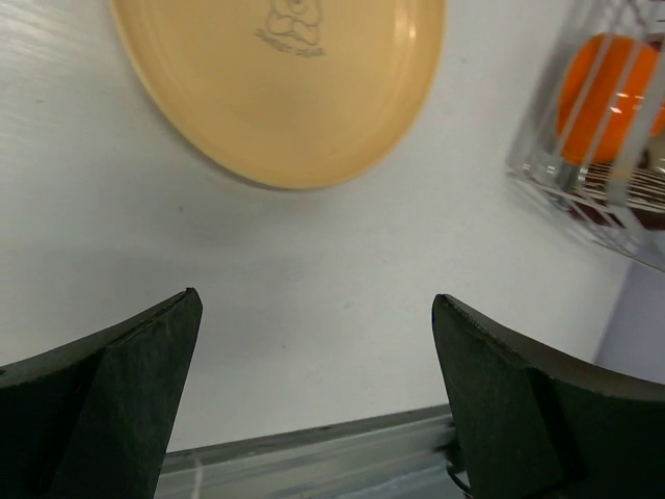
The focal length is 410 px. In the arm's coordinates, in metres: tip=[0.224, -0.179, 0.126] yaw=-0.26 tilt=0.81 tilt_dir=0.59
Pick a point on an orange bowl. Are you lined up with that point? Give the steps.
Orange bowl: pixel (604, 88)
Where the gripper would land if it went straight down: (209, 231)
Error right in the image ≈ 0.315 m
Error up in the image ≈ 0.092 m
Image right, in the arm's axes = (cos(yaw), sin(yaw)) = (cos(-0.26), sin(-0.26)) = (0.966, -0.257)
Image up, in the arm's axes = (-sin(yaw), cos(yaw)) = (0.257, 0.966)
Move = error right × image right + error up × image up = 0.315 × (0.966, -0.257) + 0.092 × (0.257, 0.966) = (0.328, 0.008) m
Goal = tip + move = (0.224, -0.179) + (0.328, 0.008) = (0.552, -0.171) m
Length of the move = √(0.328² + 0.008²) = 0.328 m
Lined up (within 0.02 m)? 0.328 ≥ 0.02, so no
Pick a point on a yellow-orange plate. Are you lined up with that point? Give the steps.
Yellow-orange plate: pixel (294, 93)
Where the gripper would land if it went straight down: (209, 231)
Error right in the image ≈ 0.058 m
Error up in the image ≈ 0.079 m
Image right, in the arm's axes = (cos(yaw), sin(yaw)) = (cos(-0.26), sin(-0.26)) = (0.966, -0.257)
Image up, in the arm's axes = (-sin(yaw), cos(yaw)) = (0.257, 0.966)
Move = error right × image right + error up × image up = 0.058 × (0.966, -0.257) + 0.079 × (0.257, 0.966) = (0.076, 0.061) m
Goal = tip + move = (0.224, -0.179) + (0.076, 0.061) = (0.300, -0.118) m
Length of the move = √(0.076² + 0.061²) = 0.097 m
Lined up (within 0.02 m)? 0.097 ≥ 0.02, so no
